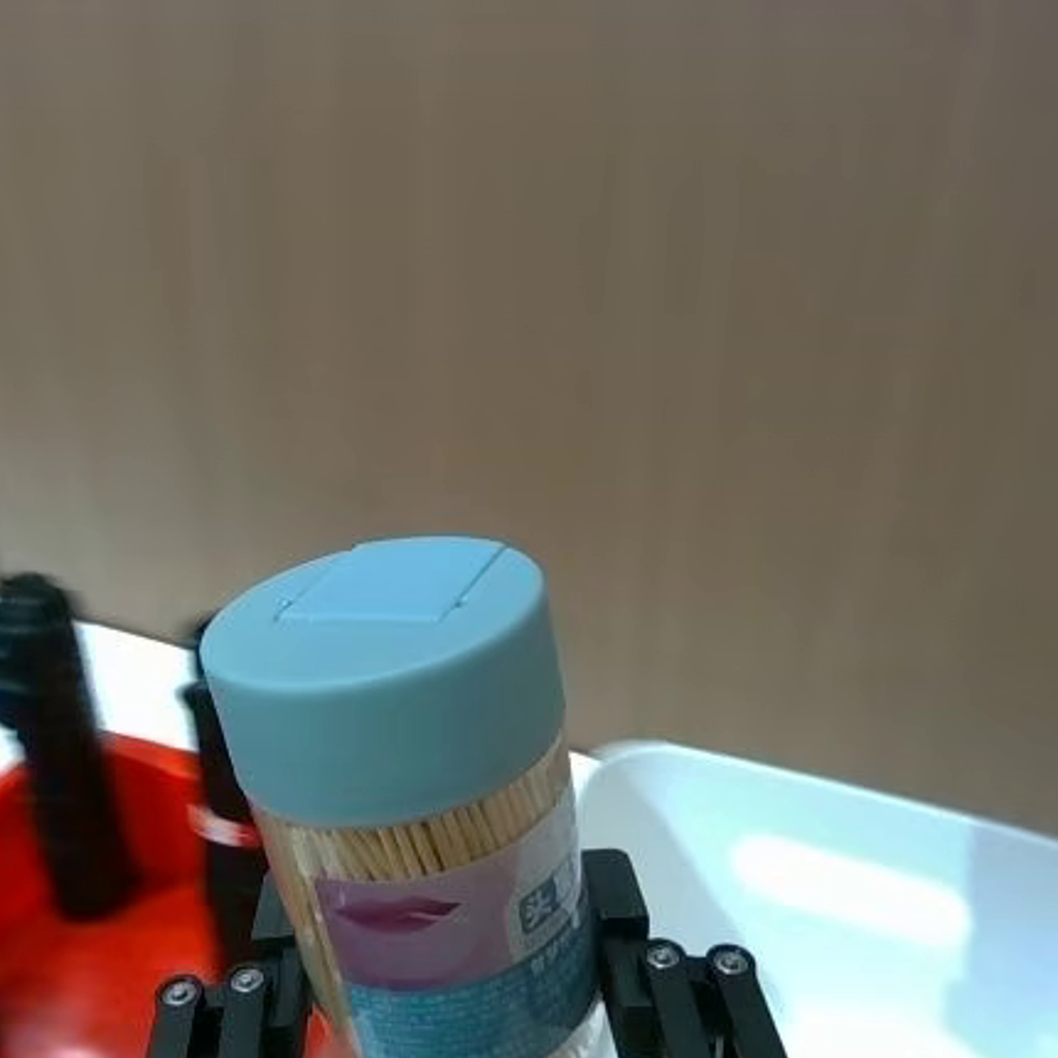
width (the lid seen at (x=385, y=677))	4.2 cm
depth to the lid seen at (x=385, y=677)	10.9 cm
